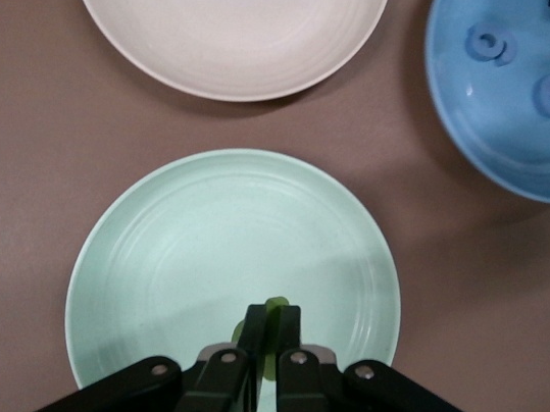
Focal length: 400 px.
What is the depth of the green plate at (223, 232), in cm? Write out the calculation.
Real size ≈ 18.5 cm
Opposite edges: (73, 273), (389, 252)
Apparent size = sqrt((389 - 73)^2 + (273 - 252)^2) = 317 px
Depth = focal length * real size / apparent size = 400 * 18.5 / 317 = 23.3 cm
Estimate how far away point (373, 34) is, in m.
0.276
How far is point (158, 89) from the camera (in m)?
0.257
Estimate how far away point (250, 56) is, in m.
0.261
